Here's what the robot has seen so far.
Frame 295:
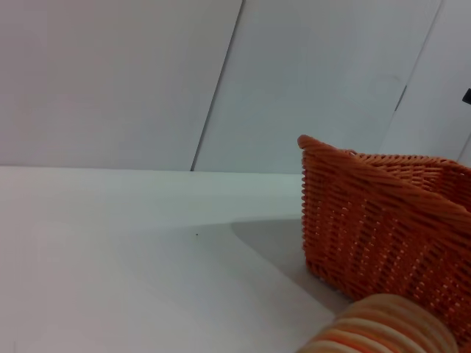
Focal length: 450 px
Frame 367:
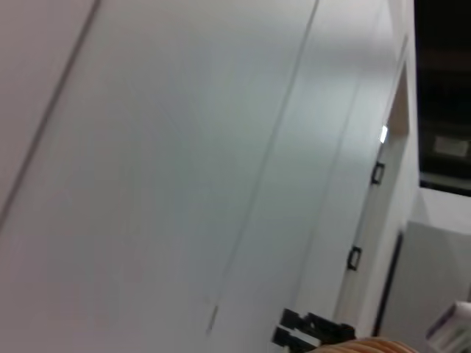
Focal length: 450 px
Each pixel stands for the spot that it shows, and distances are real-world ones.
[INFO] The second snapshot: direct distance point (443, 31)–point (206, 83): 242.0 cm
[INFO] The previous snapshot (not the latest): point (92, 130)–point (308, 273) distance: 23.6 cm
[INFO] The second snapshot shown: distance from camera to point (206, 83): 40.3 cm
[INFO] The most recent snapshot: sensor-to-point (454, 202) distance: 172.2 cm
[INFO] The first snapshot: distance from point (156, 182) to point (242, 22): 18.5 cm
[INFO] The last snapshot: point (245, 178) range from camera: 53.2 cm
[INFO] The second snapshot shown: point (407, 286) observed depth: 163.0 cm
